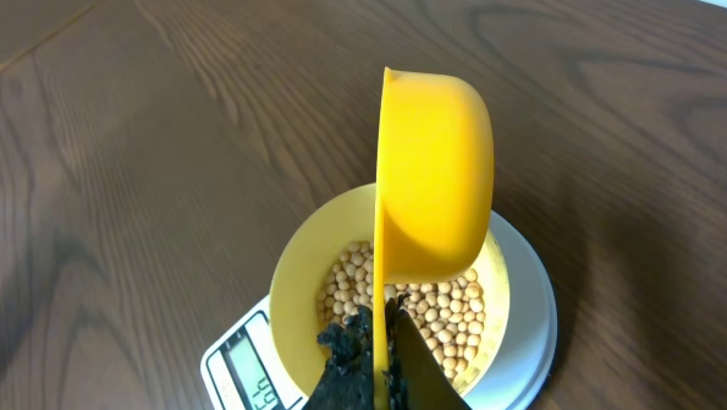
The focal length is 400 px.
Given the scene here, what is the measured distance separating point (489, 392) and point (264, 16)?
496 mm

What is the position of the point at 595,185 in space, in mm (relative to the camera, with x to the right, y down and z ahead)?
(160, -13, 270)

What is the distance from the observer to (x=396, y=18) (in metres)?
0.425

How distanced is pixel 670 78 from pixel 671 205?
0.360ft

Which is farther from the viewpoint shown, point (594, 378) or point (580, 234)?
point (580, 234)

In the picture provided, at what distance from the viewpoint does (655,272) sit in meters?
0.233

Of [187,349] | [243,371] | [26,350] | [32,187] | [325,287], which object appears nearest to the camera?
[325,287]

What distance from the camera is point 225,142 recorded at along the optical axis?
408 mm

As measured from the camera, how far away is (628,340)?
22.0cm

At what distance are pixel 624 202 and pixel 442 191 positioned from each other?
220 mm

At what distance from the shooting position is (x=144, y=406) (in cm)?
29.0

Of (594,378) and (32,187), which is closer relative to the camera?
(594,378)

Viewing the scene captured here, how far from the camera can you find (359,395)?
62 millimetres

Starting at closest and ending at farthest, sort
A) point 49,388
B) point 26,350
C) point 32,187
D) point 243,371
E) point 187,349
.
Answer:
point 243,371
point 187,349
point 49,388
point 26,350
point 32,187

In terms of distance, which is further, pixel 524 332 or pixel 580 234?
pixel 580 234

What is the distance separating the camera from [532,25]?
36.2 cm

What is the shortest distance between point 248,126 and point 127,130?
6.87 inches

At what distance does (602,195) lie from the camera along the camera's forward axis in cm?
26.5

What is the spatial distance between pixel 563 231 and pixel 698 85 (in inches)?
6.08

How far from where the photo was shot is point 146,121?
0.470 m

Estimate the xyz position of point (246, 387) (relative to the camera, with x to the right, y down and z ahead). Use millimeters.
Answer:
(-76, 118, 257)

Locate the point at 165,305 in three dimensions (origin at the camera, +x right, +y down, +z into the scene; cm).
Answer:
(-16.4, 8.3, 32.9)

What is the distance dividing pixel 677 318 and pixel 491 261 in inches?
4.79
